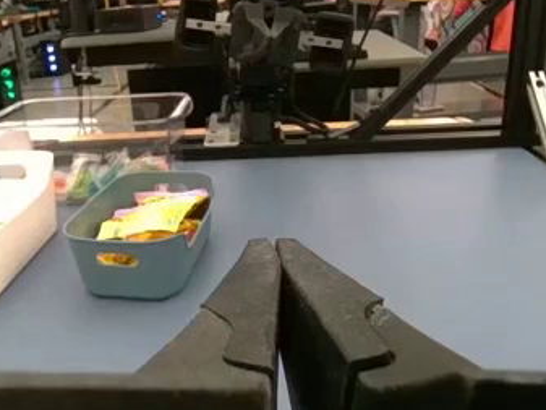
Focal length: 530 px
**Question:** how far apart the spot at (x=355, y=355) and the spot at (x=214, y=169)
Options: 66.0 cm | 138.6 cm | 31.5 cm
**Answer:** 66.0 cm

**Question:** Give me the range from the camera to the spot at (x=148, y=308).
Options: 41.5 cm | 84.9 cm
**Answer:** 41.5 cm

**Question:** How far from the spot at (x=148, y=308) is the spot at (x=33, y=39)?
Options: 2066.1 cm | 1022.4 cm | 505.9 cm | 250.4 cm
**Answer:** 505.9 cm

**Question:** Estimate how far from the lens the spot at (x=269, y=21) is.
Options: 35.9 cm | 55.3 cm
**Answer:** 55.3 cm

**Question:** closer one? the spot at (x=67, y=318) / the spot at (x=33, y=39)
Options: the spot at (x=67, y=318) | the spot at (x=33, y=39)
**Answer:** the spot at (x=67, y=318)

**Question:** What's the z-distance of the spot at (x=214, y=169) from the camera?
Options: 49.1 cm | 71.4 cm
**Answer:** 71.4 cm

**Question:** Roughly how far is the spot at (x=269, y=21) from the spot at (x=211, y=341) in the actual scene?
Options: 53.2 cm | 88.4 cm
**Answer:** 53.2 cm

